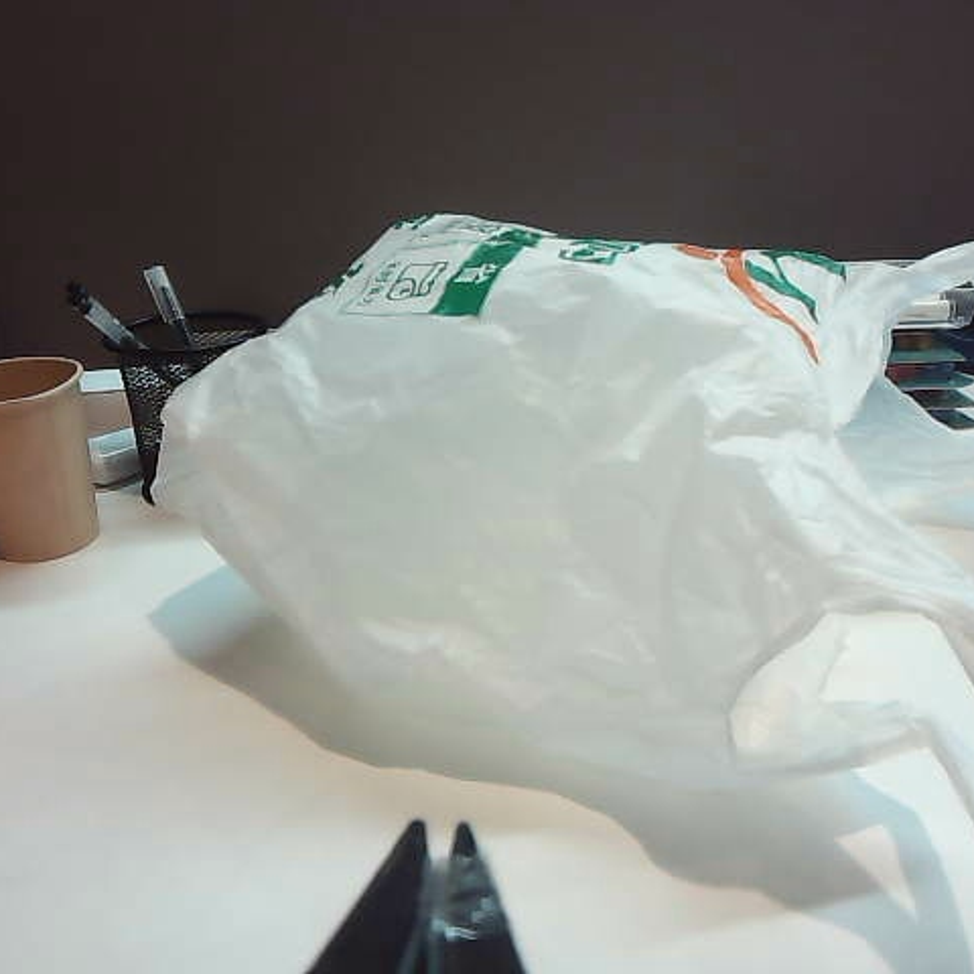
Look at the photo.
Which side of the image centre has room free of the beige paper cup, left or right? right
Is the right half of the image free of the beige paper cup? yes
